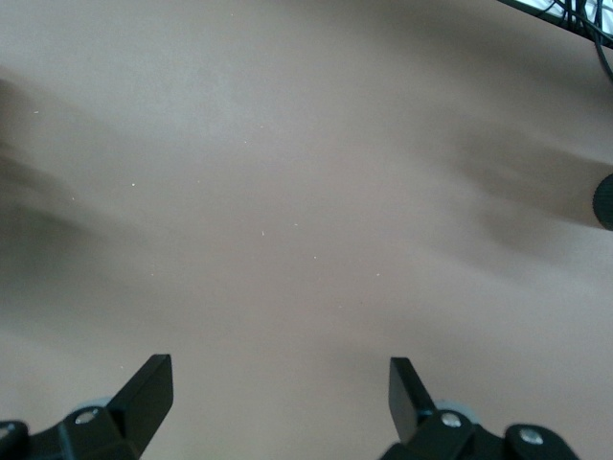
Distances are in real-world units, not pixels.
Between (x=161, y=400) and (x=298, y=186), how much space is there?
1.493ft

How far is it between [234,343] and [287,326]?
94 mm

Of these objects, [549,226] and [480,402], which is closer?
[549,226]

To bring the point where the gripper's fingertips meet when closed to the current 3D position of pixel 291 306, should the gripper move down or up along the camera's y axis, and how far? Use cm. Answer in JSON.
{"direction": "down", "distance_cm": 6.0}

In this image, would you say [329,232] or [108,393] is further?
[108,393]

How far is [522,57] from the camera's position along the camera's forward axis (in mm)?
537

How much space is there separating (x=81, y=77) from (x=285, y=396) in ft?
1.975

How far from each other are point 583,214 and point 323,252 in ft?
1.319

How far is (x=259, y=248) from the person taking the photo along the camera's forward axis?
58.8 centimetres

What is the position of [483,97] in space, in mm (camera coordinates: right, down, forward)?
(259, -199, 546)

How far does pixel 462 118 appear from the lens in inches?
21.68

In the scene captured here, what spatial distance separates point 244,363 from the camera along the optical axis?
0.612 m

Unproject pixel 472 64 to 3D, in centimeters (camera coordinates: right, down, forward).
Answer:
(24.1, -24.5, 54.1)

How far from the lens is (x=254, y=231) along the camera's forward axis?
584 millimetres

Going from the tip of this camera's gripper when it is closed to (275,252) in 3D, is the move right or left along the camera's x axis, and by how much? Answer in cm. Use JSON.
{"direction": "left", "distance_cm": 4.2}

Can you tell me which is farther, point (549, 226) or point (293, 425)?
point (293, 425)

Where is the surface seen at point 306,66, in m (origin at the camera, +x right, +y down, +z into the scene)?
(-0.004, -0.246, 0.551)

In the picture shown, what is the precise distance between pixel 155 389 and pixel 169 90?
532 millimetres

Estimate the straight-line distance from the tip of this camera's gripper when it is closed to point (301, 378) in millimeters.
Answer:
484

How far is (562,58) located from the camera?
0.534m

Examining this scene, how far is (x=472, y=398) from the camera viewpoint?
604 millimetres

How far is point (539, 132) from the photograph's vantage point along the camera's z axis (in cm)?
54.8

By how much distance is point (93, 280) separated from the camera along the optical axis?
23.79 inches

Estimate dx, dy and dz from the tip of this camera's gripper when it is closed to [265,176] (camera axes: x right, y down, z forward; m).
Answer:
(-0.056, -0.144, 0.409)

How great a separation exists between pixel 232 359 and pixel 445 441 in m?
0.564
